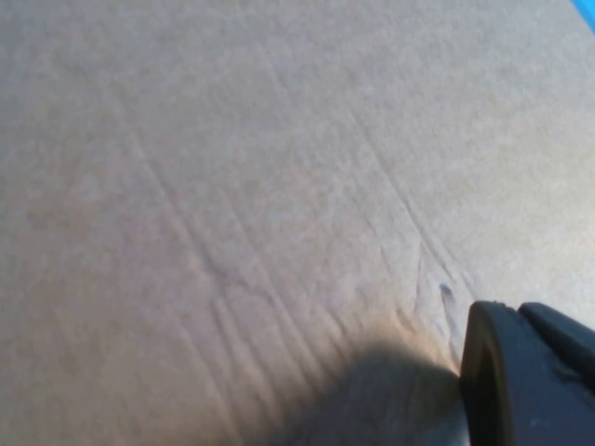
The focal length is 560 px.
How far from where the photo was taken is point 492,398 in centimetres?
9.6

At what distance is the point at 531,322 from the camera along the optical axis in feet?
0.344

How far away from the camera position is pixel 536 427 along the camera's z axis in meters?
0.072

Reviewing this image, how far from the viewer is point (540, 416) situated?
0.075m

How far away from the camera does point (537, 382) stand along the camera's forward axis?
0.084 meters

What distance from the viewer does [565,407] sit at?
0.253 ft

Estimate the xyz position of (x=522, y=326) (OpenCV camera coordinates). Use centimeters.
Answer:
(4.0, 1.8, 10.3)

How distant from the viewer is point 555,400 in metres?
0.079

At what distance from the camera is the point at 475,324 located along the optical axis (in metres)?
0.112

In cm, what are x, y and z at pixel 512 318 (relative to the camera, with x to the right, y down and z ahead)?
(4.0, 1.6, 10.5)

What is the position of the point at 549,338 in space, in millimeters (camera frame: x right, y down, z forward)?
(43, 19, 99)

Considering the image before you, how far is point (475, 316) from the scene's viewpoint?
113 millimetres
